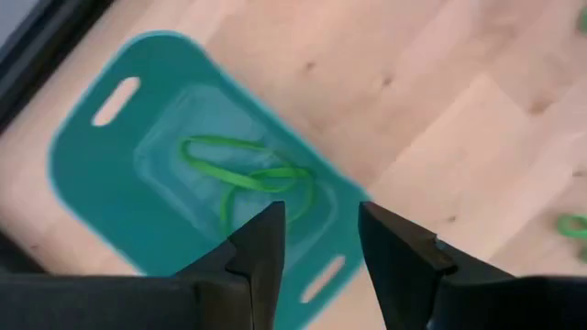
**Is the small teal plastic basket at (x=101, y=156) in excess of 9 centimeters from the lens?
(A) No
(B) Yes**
B

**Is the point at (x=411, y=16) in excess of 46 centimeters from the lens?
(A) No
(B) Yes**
A

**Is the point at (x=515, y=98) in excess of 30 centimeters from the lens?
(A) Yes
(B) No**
B

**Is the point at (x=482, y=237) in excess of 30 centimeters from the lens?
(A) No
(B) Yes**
A

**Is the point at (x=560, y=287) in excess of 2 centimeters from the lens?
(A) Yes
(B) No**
A

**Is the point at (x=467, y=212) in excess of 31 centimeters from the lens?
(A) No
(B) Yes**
A

